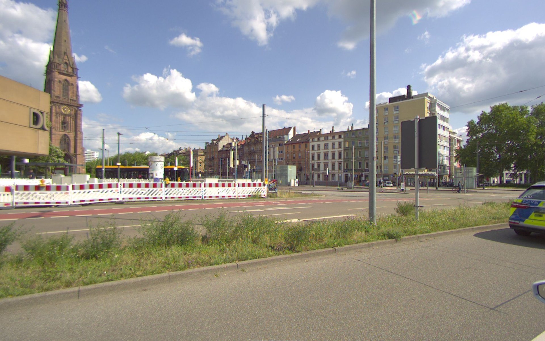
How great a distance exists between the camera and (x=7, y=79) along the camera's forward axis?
736 inches

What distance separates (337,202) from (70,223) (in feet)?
39.2

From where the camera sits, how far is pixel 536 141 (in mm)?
69959

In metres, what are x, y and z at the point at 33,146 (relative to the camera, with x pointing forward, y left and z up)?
(20.77, 17.90, 1.84)

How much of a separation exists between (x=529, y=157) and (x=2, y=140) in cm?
9242

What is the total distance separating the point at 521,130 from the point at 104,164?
82462 millimetres

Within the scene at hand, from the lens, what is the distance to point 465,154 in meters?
71.4

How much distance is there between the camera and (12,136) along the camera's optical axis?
62.7ft

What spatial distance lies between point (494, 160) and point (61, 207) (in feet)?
279

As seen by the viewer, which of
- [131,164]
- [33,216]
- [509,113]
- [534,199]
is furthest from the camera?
[509,113]

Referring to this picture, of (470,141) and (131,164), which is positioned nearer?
(131,164)

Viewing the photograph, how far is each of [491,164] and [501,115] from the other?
11.4m

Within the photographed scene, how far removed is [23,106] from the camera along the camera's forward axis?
783 inches

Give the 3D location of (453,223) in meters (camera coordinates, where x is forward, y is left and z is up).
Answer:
(7.80, -5.00, -1.37)

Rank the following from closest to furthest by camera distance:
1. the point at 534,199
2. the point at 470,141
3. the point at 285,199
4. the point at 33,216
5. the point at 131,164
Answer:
the point at 534,199
the point at 33,216
the point at 285,199
the point at 131,164
the point at 470,141

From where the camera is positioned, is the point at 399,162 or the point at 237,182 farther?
the point at 237,182

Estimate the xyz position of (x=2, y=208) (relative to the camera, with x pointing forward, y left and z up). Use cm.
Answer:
(1215, 1184, -150)

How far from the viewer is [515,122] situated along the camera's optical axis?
203 feet

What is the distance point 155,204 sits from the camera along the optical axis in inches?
525

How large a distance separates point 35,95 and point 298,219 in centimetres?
2282

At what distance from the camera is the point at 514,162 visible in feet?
245

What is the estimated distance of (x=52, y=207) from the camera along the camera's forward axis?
38.8 feet

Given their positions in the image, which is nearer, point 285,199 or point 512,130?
point 285,199
